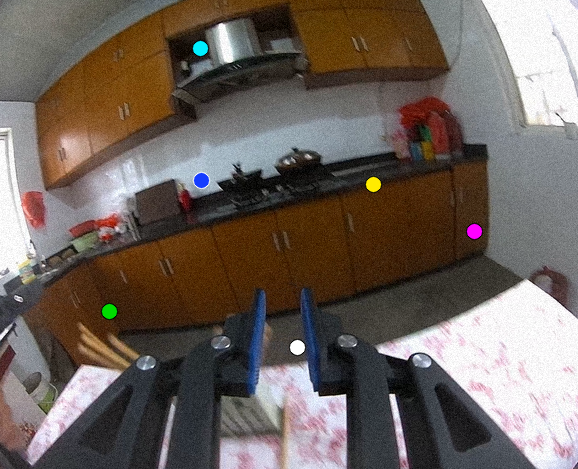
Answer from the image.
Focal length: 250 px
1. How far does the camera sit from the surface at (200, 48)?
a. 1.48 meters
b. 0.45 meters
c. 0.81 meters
a
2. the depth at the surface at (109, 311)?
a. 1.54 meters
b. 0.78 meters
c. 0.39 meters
a
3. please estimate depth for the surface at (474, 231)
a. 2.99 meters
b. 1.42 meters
b
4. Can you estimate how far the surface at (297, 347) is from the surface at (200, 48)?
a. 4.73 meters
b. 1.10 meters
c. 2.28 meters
c
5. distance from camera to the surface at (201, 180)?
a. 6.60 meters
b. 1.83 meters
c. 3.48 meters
b
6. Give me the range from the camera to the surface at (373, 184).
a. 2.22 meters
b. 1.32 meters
b
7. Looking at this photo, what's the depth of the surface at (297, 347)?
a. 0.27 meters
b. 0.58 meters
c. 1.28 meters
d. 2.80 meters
c
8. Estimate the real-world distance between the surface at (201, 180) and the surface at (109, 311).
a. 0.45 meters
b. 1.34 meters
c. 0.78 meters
b
